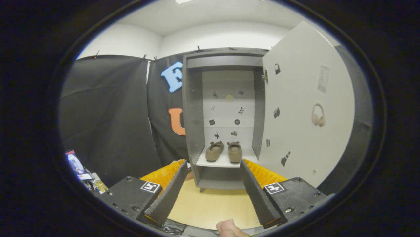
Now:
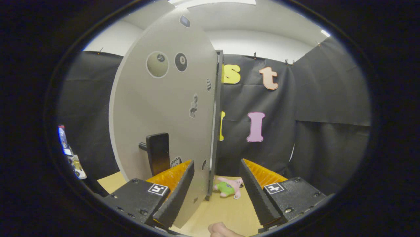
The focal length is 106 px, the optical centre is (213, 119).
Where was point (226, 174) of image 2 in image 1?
hidden
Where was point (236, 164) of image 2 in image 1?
hidden
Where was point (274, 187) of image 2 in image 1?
on the gripper
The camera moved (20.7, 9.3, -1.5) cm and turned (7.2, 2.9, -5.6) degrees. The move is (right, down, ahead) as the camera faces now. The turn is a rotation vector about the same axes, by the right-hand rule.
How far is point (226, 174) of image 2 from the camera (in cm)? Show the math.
In image 1: hidden, so can't triangulate
Estimated depth ≈ 89.7 cm
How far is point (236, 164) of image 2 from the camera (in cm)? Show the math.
In image 1: hidden, so can't triangulate
Estimated depth ≈ 88.0 cm
